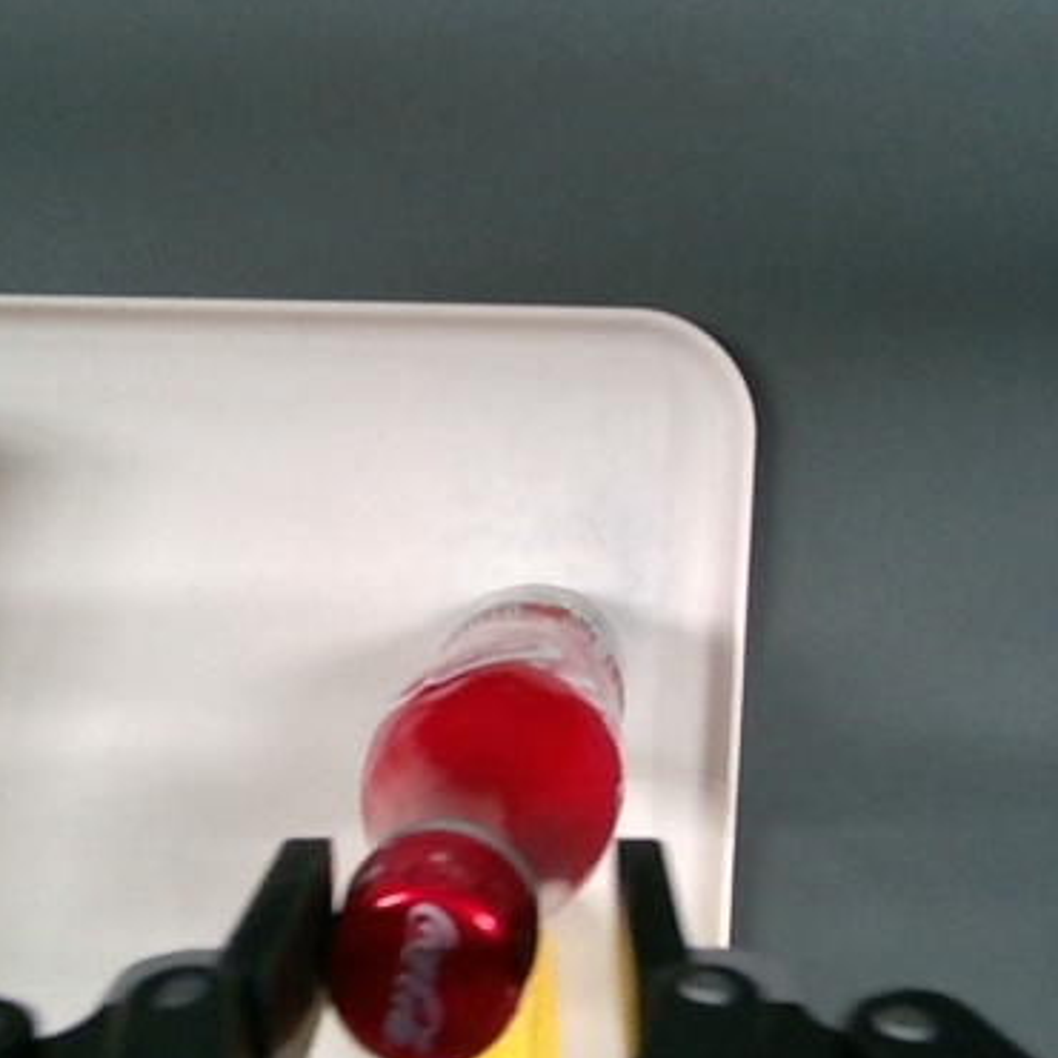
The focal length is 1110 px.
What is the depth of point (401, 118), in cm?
32.1
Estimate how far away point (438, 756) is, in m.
0.186
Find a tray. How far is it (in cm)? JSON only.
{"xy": [181, 533], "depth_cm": 33.5}
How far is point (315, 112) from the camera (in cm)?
32.4
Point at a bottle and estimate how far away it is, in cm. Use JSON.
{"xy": [493, 773], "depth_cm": 18.2}
